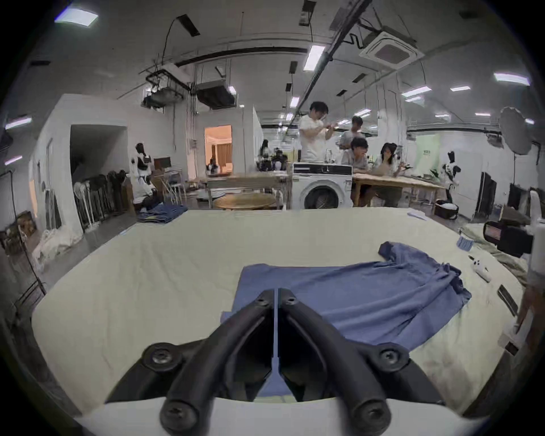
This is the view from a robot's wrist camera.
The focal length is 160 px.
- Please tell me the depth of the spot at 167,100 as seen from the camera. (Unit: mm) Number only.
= 3638
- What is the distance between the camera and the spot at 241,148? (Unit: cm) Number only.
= 571.4
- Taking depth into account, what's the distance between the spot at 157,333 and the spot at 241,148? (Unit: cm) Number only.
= 630.0
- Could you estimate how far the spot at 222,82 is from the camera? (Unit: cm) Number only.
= 359.3
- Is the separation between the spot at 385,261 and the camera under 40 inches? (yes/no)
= yes
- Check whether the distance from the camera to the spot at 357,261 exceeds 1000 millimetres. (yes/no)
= no
